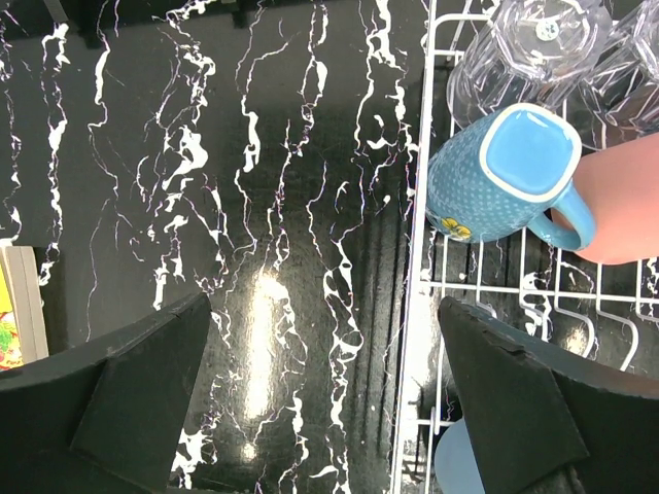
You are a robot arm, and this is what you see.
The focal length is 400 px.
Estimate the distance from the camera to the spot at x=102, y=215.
350 mm

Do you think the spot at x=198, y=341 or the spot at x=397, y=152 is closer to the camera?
The spot at x=198, y=341

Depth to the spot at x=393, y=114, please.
342 mm

